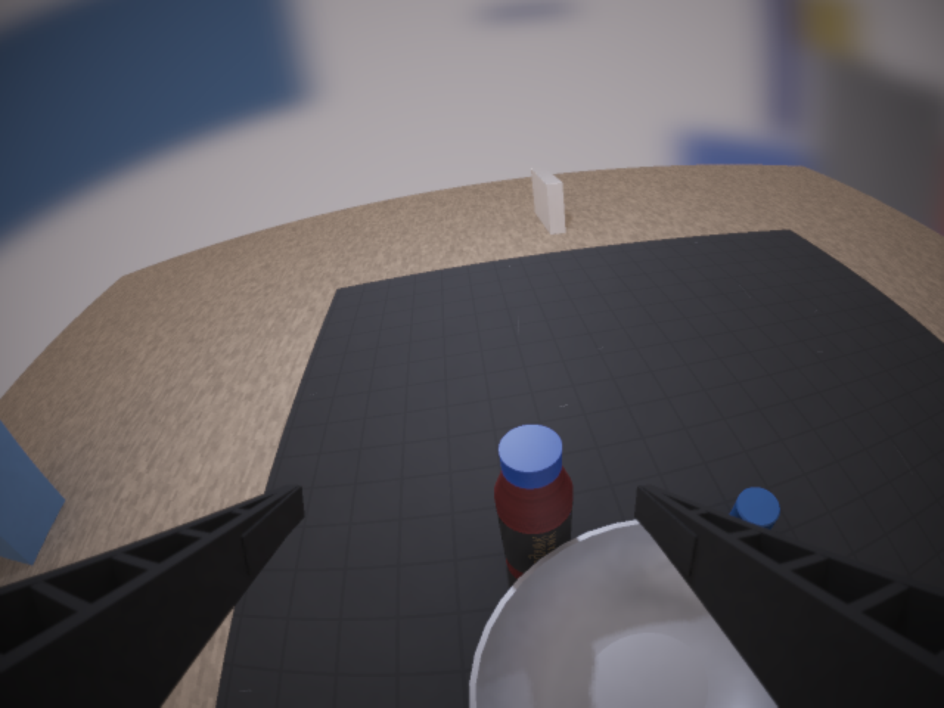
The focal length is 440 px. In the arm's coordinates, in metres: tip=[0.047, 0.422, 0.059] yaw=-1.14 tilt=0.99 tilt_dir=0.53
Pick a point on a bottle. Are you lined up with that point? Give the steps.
Bottle: pixel (533, 496)
Where the gripper would land if it went straight down: (507, 643)
Offset right in the image: about 0.020 m
Offset up in the image: about 0.053 m
Image right, in the arm's axes = (cos(yaw), sin(yaw)) = (cos(-1.14), sin(-1.14)) = (0.418, -0.909)
Image up, in the arm's axes = (-sin(yaw), cos(yaw)) = (0.909, 0.418)
Move = offset right * image right + offset up * image up = 0.020 * (0.418, -0.909) + 0.053 * (0.909, 0.418) = (0.057, 0.004) m
Goal = tip + move = (0.047, 0.422) + (0.057, 0.004) = (0.104, 0.426) m
Length of the move = sqrt(0.057^2 + 0.004^2) = 0.057 m
Lined up (within 0.02 m)? 0.057 >= 0.02, so no
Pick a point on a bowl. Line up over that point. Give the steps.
Bowl: pixel (608, 634)
Where the gripper would land if it went straight down: (507, 643)
Offset right in the image: about 0.058 m
Offset up in the image: about 0.005 m
Image right, in the arm's axes = (cos(yaw), sin(yaw)) = (cos(-1.14), sin(-1.14)) = (0.418, -0.909)
Image up, in the arm's axes = (-sin(yaw), cos(yaw)) = (0.909, 0.418)
Move = offset right * image right + offset up * image up = 0.058 * (0.418, -0.909) + 0.005 * (0.909, 0.418) = (0.029, -0.051) m
Goal = tip + move = (0.047, 0.422) + (0.029, -0.051) = (0.076, 0.371) m
Length of the move = sqrt(0.029^2 + (-0.051)^2) = 0.059 m
Lined up before moving (within 0.02 m)? 0.059 >= 0.02, so no
